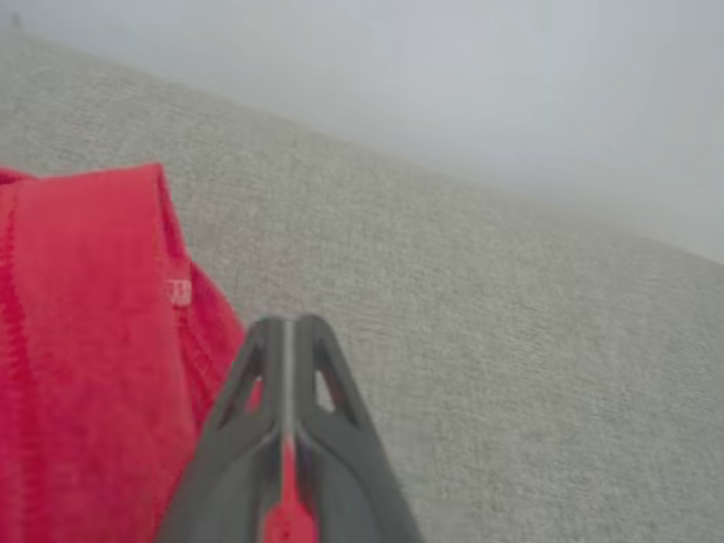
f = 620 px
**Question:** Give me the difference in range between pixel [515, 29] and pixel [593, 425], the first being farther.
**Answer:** By about 161 mm.

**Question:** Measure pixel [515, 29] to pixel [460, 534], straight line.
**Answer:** Somewhere around 301 mm.

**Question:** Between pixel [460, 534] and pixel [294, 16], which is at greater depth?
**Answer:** Pixel [294, 16] is deeper.

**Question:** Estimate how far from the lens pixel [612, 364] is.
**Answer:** Roughly 233 mm.

